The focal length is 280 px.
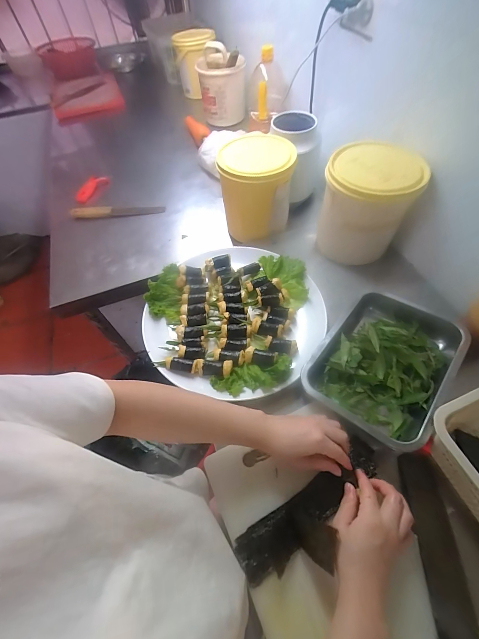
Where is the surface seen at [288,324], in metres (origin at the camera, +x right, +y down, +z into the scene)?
(0.094, 0.009, 0.535)

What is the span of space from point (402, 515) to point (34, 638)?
36.2 cm

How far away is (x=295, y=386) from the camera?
0.480 metres

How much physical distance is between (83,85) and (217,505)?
1.637m

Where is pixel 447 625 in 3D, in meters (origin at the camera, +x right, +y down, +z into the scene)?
(0.229, 0.337, 0.307)

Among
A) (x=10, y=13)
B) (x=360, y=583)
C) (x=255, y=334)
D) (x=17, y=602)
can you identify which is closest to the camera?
(x=17, y=602)

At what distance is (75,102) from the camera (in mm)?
1217

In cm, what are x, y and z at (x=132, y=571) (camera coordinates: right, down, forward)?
(-7.9, 18.5, 20.4)

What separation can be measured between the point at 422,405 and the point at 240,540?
1.051ft

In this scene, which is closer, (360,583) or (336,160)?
(360,583)

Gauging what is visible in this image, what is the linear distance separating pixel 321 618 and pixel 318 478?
0.459ft

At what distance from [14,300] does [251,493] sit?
178.3 centimetres

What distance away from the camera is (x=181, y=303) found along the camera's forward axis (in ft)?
1.855

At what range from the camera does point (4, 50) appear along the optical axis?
1358mm

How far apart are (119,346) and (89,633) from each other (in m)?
0.824

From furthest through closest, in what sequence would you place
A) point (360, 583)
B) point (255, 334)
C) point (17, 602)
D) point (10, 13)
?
point (10, 13)
point (255, 334)
point (360, 583)
point (17, 602)

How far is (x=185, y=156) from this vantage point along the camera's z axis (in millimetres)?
1038

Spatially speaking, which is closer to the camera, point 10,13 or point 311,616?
point 311,616

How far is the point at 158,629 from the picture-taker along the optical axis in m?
0.182

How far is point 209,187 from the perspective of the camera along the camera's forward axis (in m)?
0.874

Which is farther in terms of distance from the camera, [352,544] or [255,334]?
[255,334]

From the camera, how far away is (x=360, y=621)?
10.87 inches

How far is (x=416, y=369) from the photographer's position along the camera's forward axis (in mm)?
449
